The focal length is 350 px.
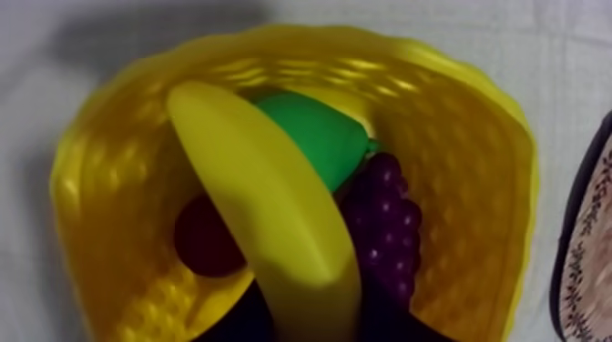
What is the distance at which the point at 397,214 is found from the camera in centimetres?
17.3

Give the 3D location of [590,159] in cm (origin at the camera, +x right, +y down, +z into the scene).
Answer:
(25.1, -1.3, 23.5)

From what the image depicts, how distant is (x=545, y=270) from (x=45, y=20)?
46.8cm

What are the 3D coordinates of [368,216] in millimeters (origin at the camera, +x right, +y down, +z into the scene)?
(31, 21, 171)

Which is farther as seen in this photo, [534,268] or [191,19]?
[534,268]

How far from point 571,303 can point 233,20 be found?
1.265 feet

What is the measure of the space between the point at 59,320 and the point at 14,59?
9.38 inches

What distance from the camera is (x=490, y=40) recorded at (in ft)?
0.71

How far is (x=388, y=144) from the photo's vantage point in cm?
18.2

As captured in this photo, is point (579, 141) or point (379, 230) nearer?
point (379, 230)

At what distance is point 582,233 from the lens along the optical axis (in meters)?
0.24

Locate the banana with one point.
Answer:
(263, 218)

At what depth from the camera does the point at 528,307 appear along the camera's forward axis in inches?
10.67

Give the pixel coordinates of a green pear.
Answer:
(314,136)

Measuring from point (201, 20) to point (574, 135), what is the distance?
301 millimetres

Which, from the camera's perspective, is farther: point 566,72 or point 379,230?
point 566,72

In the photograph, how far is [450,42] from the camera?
216 mm

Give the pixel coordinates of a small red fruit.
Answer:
(205, 242)

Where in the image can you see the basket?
(109, 182)

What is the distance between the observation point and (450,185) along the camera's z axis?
0.536ft

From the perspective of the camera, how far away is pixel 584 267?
0.25m
